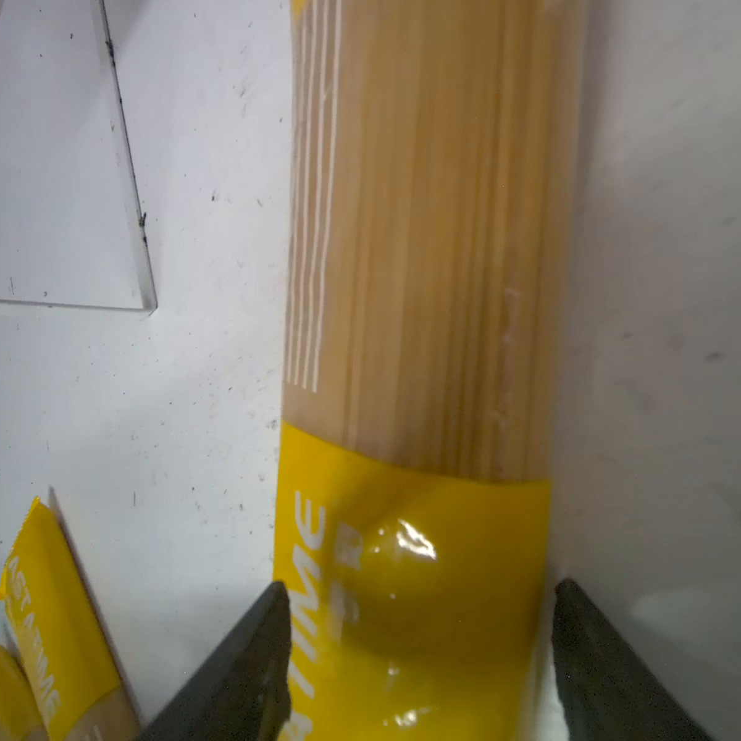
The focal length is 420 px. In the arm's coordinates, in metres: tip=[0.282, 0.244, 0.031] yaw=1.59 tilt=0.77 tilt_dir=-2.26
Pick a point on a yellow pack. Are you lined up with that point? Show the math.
Yellow pack: pixel (407, 554)
Going straight down, the gripper lands at: (419, 602)
Error right in the picture ≈ 0.000 m
Error up in the picture ≈ 0.011 m
Picture right, in the arm's axes = (cos(yaw), sin(yaw)) = (cos(1.59), sin(1.59)) = (-0.019, 1.000)
Picture up, in the arm's axes = (-sin(yaw), cos(yaw)) = (-1.000, -0.019)
Move = error right × picture right + error up × picture up = 0.000 × (-0.019, 1.000) + 0.011 × (-1.000, -0.019) = (-0.011, 0.000) m
New position = tip + move = (0.282, 0.244) + (-0.011, 0.000) = (0.271, 0.244) m
Distance to move = √((-0.011)² + 0.000²) = 0.011 m
Lined up (within 0.02 m)? 0.011 < 0.02, so yes
